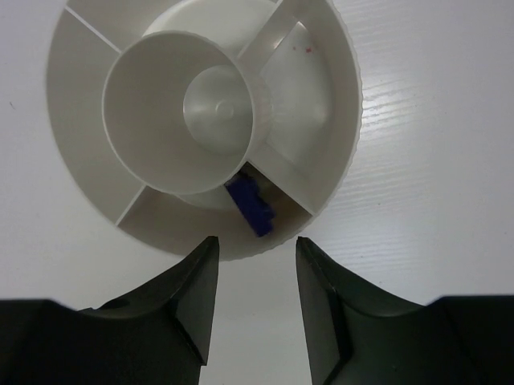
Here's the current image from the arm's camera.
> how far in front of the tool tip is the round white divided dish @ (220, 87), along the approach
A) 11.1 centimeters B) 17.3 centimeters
A) 11.1 centimeters
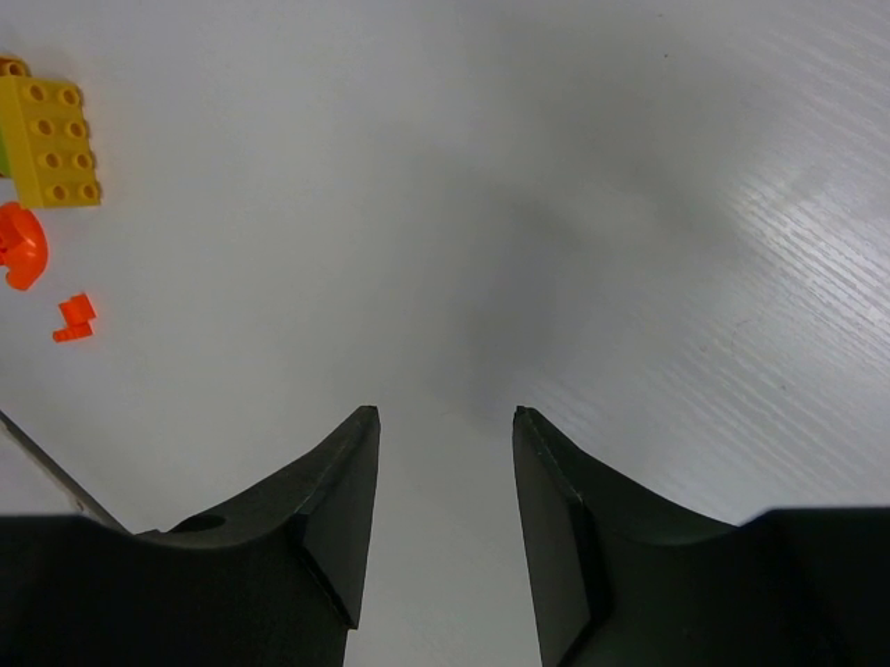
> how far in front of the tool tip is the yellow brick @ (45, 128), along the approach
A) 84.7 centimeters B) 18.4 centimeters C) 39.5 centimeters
B) 18.4 centimeters
